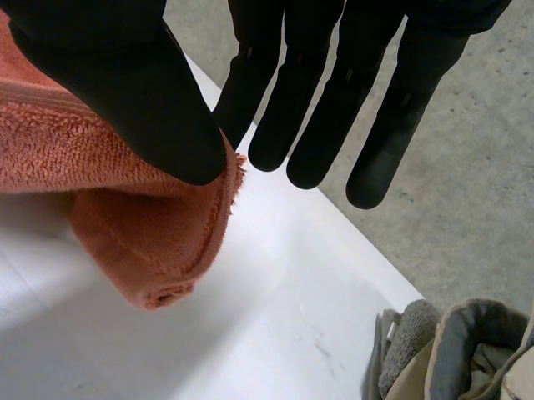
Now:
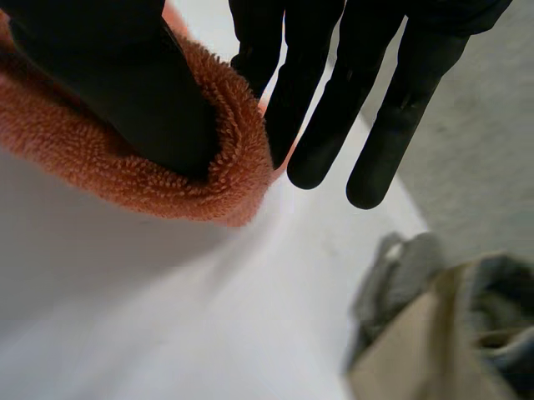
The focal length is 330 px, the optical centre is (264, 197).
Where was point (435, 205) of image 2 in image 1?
[419, 269]
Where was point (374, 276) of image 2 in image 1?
[377, 368]
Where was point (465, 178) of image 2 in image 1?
[439, 237]
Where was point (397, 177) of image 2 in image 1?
[375, 247]
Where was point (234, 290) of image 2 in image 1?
out of view
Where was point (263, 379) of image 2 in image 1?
out of view
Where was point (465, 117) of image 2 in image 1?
[421, 180]
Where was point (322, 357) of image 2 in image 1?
out of view
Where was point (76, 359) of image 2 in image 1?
out of view
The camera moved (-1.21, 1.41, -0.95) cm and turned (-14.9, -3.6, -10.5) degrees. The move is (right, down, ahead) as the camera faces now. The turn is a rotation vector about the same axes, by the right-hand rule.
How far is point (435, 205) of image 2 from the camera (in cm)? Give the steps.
Match in image 1: (419, 269)
Lens distortion: small
Without the rotation = (419, 269) rotated by (14.9, 3.6, 10.5) degrees = (431, 212)
Parallax in y = 212 - 205 = 7 px, too small to triangulate
Depth by eye ≈ 63.0 cm
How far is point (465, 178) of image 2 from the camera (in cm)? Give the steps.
Match in image 1: (439, 237)
Lens distortion: small
Without the rotation = (439, 237) rotated by (14.9, 3.6, 10.5) degrees = (462, 185)
Parallax in y = 185 - 178 = 7 px, too small to triangulate
Depth by eye ≈ 59.0 cm
